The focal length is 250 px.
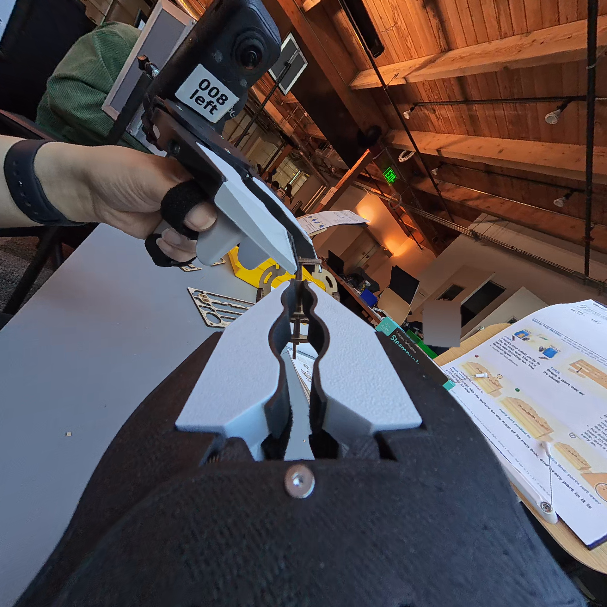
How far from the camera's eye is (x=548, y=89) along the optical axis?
8.252 ft

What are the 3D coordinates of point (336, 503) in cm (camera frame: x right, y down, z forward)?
(0.6, 3.7, 4.7)

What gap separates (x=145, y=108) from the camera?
0.196 m

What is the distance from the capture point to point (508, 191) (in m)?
4.133

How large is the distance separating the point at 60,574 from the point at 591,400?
2.053 ft

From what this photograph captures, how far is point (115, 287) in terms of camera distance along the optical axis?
0.310m

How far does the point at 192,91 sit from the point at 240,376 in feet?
0.709

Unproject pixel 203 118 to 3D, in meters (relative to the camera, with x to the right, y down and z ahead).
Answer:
(-0.081, -0.151, 0.208)

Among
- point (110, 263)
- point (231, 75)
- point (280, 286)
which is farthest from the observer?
point (110, 263)

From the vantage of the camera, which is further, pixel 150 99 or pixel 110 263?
pixel 110 263

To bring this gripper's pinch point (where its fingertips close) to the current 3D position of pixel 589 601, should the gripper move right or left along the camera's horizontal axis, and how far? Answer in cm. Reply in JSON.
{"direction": "right", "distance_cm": 114.3}

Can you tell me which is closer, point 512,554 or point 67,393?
point 512,554

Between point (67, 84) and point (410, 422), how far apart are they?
1095 millimetres

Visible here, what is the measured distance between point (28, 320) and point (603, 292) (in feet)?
17.684

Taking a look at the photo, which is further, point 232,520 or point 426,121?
point 426,121

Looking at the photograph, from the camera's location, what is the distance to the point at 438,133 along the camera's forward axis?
4247mm

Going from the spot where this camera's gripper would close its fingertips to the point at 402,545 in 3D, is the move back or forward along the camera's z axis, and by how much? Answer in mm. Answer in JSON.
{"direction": "back", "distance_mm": 111}

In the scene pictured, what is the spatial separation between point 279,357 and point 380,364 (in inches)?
1.32

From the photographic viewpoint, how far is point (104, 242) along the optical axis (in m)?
0.364

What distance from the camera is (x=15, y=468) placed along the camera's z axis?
0.144 metres

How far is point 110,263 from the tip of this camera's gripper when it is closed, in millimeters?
317

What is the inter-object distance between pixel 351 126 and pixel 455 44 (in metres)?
2.266

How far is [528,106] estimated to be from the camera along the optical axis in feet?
9.161

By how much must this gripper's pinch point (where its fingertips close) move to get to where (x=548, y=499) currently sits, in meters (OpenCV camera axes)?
(0.343, 0.286, 0.203)

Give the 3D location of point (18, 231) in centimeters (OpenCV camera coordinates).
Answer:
(-99.4, -25.0, 88.8)

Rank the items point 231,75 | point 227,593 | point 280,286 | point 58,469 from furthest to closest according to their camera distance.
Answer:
point 231,75 → point 58,469 → point 280,286 → point 227,593

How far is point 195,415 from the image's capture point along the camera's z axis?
0.066m
